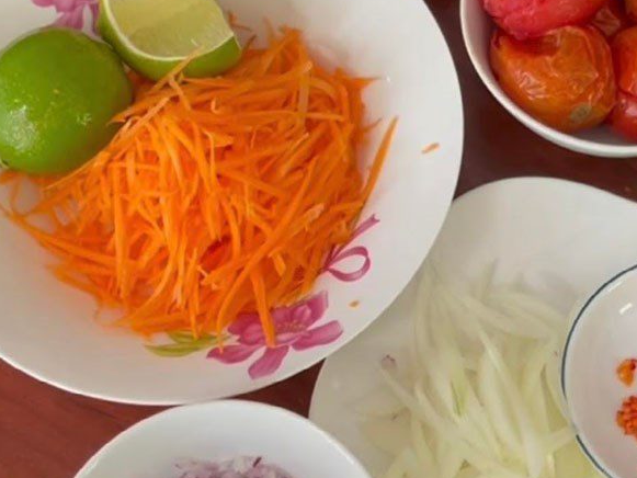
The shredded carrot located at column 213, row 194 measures 134 mm across.
